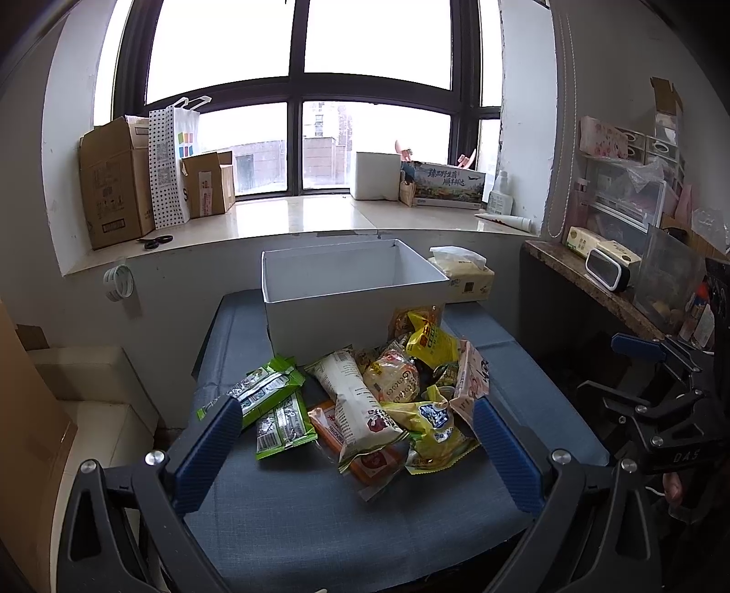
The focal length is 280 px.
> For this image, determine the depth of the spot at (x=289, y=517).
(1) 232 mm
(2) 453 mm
1
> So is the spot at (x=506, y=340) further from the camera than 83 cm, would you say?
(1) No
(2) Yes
1
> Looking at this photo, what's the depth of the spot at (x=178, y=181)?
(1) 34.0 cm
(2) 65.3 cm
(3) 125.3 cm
2
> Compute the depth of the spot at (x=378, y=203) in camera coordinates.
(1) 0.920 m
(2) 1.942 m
1
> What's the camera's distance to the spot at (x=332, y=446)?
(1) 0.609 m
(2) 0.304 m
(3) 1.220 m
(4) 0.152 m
2
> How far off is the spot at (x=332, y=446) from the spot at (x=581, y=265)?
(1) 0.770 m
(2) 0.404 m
1
